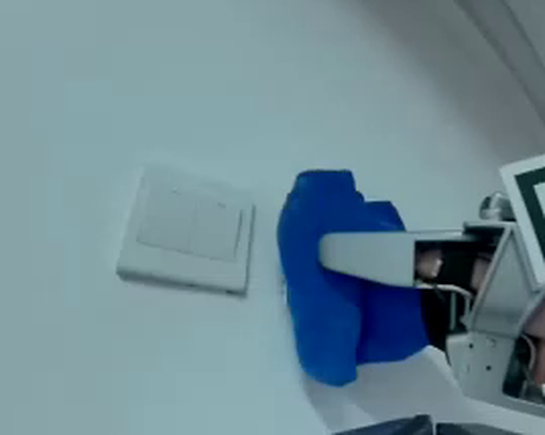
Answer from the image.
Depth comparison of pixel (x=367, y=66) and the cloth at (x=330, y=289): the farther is pixel (x=367, y=66).
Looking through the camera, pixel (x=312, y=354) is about 18.4 cm away.
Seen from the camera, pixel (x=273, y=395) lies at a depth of 20.6 cm.
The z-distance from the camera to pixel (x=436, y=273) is 14.3 cm.
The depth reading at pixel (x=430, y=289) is 16.8 cm.
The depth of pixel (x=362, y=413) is 22.0 cm.
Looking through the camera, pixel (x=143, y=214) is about 22.5 cm away.
